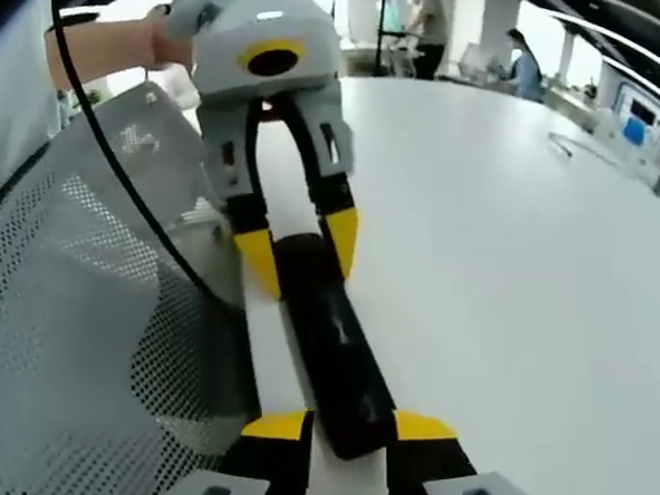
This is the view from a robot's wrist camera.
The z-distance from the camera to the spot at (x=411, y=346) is 15 centimeters.
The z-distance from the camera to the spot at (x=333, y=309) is 15 centimeters.
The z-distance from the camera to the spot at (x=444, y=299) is 17 centimeters.
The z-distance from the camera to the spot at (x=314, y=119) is 15 centimeters.
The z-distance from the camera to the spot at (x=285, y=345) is 16 centimeters.
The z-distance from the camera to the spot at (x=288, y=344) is 16 centimeters.
